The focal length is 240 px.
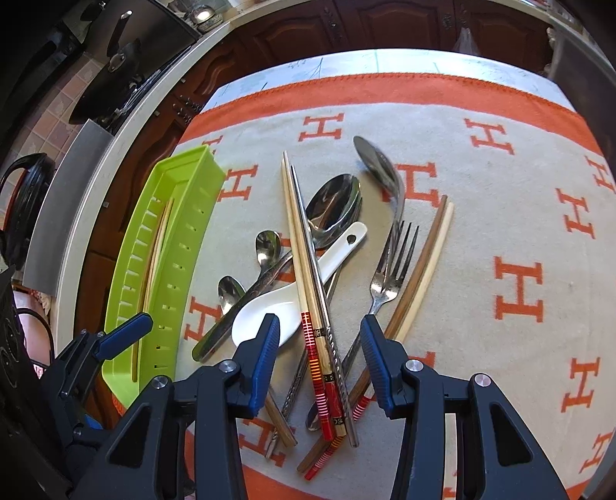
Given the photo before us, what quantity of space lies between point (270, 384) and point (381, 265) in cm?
12.1

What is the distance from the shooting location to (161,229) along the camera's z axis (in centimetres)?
25.4

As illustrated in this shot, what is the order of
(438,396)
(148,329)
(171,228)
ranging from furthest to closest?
(171,228)
(148,329)
(438,396)

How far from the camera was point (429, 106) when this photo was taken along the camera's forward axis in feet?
0.62

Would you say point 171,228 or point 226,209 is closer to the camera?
point 171,228

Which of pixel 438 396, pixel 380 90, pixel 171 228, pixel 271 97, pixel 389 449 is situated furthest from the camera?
pixel 271 97

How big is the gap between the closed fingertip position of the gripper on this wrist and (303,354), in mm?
43

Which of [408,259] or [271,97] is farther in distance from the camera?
[271,97]

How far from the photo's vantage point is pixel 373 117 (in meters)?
0.20

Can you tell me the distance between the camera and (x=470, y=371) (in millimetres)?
122

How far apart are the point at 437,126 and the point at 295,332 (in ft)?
0.74

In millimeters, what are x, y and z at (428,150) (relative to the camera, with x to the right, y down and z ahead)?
(96, -100, 175)

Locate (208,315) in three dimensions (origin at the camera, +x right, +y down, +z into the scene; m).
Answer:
(-0.102, 0.048, 0.199)

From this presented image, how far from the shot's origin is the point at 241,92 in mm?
322

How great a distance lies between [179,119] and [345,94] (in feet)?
1.50

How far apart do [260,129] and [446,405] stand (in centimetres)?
31.4

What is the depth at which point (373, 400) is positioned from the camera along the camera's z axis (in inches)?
5.41

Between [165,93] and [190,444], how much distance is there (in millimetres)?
649

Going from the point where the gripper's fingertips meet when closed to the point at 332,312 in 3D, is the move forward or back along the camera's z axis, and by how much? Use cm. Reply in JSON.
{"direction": "forward", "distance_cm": 3.6}

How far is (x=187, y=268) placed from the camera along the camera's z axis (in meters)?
0.21

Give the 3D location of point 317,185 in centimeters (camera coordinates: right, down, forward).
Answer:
(-0.1, -6.8, 20.0)

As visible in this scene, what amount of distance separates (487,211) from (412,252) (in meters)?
0.07

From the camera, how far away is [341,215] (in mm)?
165

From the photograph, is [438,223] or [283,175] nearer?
[438,223]

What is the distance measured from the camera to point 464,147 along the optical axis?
0.17 metres

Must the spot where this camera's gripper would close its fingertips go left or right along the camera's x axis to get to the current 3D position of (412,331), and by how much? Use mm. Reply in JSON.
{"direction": "right", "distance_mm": 60}

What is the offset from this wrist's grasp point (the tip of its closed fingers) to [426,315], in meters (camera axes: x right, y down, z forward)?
(0.070, -0.003, 0.014)
